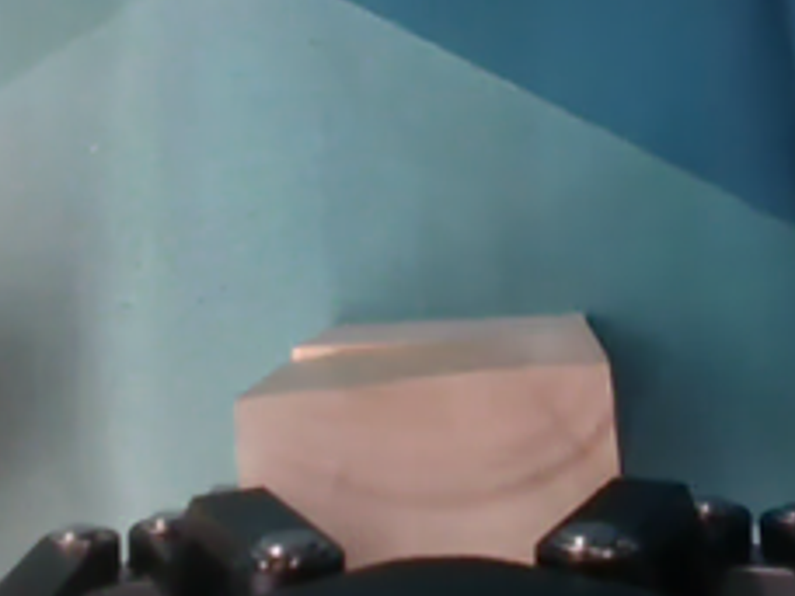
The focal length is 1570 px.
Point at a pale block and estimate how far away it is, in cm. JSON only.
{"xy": [430, 433], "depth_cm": 20.9}
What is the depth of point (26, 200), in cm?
37.1
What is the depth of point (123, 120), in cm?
37.1
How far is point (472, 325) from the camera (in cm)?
33.8
